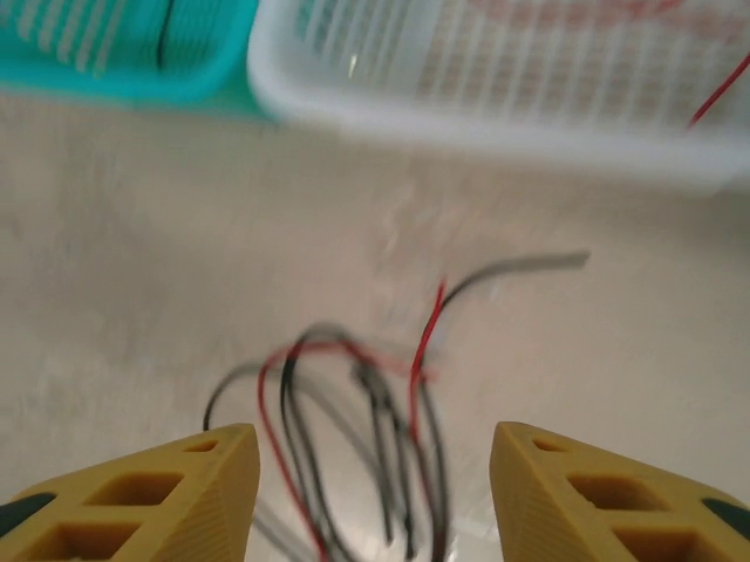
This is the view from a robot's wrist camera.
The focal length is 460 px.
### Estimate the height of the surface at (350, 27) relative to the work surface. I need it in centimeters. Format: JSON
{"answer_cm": 6.0}

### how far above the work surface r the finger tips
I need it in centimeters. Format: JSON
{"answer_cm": 17.9}

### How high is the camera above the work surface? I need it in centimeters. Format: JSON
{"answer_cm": 27.1}

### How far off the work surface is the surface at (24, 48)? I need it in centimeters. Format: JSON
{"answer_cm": 7.0}

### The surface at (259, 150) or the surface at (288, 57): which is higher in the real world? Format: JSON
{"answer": "surface at (288, 57)"}

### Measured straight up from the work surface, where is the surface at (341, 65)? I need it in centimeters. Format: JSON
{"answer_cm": 5.8}

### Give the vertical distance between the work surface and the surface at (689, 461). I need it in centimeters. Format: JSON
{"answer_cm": 0.0}

